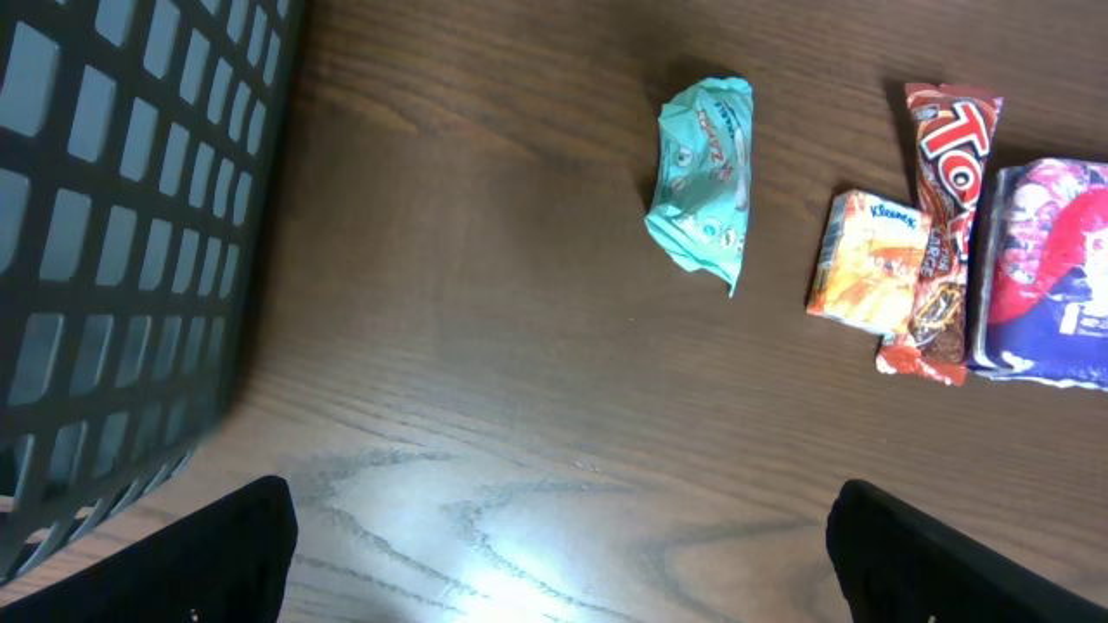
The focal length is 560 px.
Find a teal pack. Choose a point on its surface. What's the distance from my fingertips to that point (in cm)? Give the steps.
Where the fingertips would meet: at (553, 511), depth ≈ 9.5 cm
Teal pack: at (698, 217), depth ≈ 30.1 cm
Forward = object depth − fingertip depth = 30.1 − 9.5 = 20.6 cm
Right of the fingertips ≈ 7.6 cm
Down from the fingertips ≈ -8.5 cm
Total distance = √(forward² + right² + down²) = √(20.6² + 7.6² + (-8.5)²) = 23.5 cm
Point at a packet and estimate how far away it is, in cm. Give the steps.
Location: (956, 111)
Edges: (923, 374), (954, 87)
Apparent size = √((954 − 923)² + (374 − 87)²) = 289 px
Physical size ≈ 16.6 cm
Depth = focal length × physical size ÷ apparent size = 560 × 16.6 ÷ 289 = 32.2 cm
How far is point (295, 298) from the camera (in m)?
0.324
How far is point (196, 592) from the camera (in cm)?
7.5
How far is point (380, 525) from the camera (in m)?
0.323
